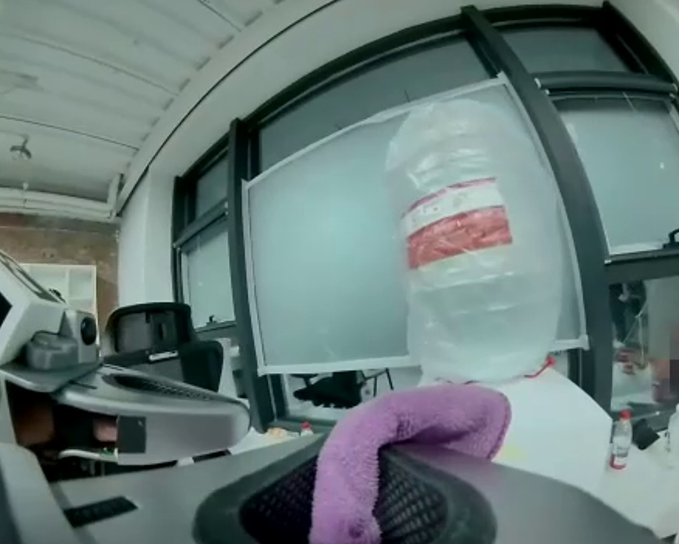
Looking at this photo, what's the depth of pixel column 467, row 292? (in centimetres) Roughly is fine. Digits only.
28
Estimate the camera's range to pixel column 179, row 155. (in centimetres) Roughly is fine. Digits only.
184
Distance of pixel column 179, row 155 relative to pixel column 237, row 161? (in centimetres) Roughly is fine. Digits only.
83
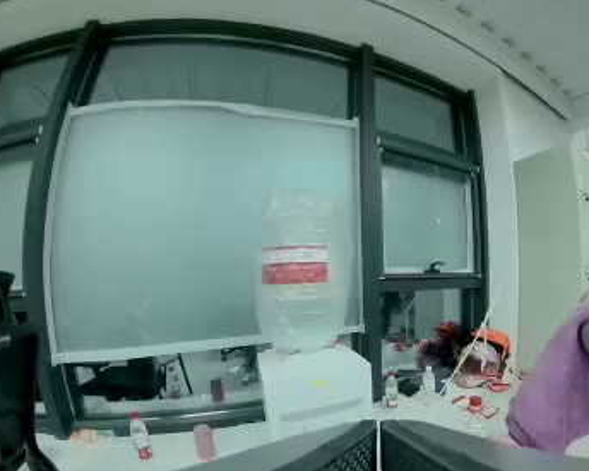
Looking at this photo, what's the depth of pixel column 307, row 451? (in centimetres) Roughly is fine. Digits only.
7
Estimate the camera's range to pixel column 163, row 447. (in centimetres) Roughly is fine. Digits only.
90
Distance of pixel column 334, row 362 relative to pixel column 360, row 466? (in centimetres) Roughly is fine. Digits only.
63
